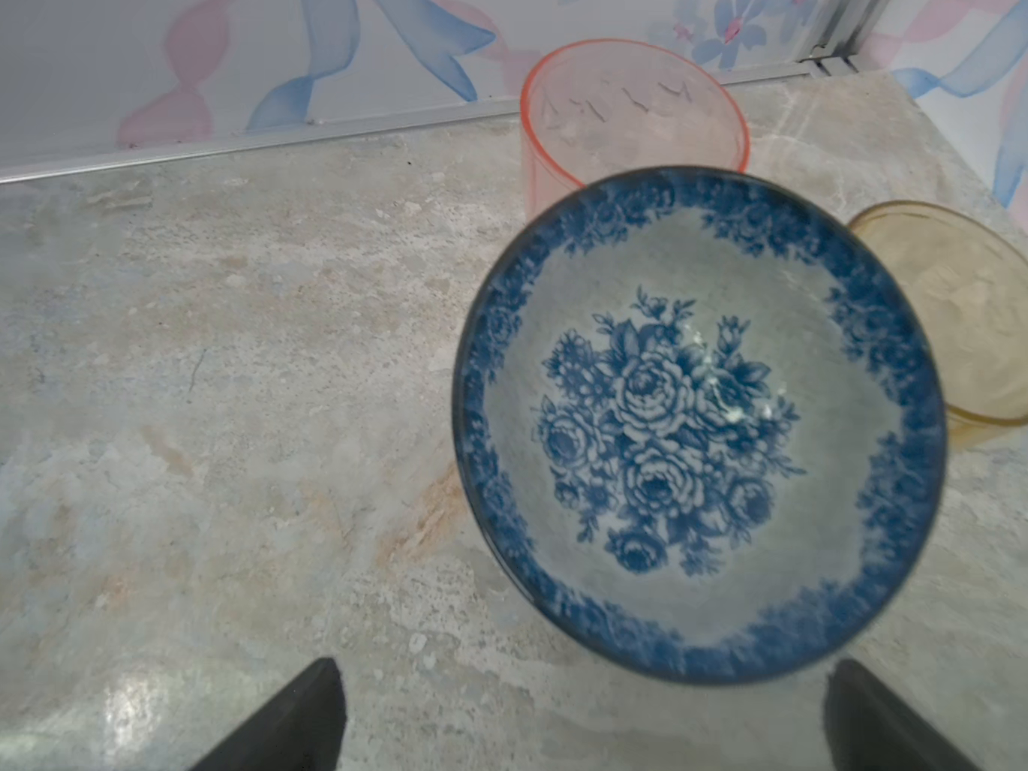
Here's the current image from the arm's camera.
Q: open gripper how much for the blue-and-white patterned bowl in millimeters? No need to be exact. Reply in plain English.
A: 115 mm wide.
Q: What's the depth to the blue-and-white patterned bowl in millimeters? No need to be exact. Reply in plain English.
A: It's roughly 163 mm from the lens.
